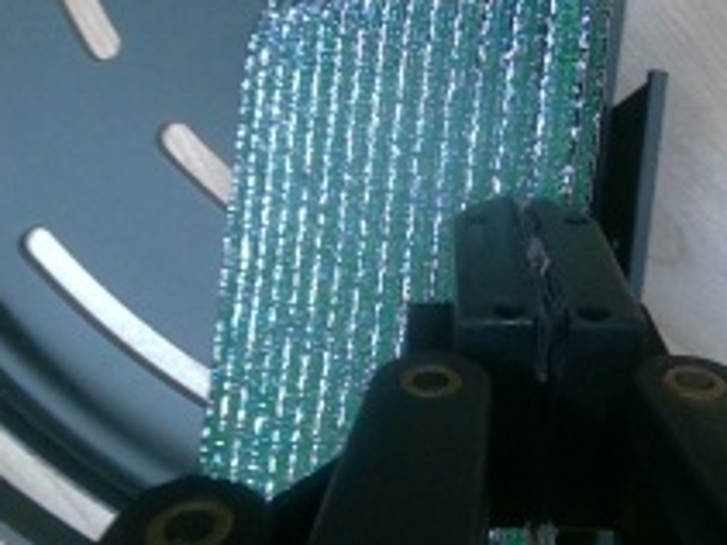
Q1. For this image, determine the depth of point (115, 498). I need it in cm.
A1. 18

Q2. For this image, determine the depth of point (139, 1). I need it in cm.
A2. 18

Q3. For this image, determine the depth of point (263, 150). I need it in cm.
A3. 17

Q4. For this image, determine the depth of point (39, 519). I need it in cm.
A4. 15

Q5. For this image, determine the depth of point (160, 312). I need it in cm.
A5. 18

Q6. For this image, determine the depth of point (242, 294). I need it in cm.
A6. 18

